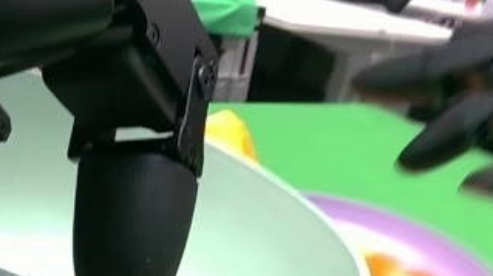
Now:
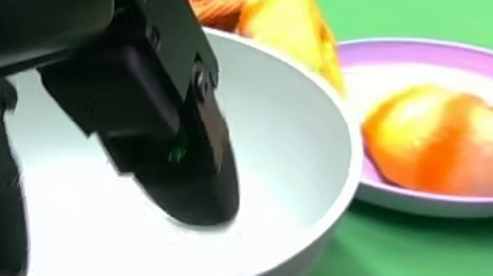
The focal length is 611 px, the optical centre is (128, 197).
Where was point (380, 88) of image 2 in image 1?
hidden
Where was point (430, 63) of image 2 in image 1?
[355, 224]
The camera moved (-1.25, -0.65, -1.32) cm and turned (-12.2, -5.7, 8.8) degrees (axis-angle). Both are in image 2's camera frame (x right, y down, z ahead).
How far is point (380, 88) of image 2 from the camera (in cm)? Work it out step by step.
Same point in image 1: hidden, so can't triangulate
Estimated depth ≈ 43.4 cm
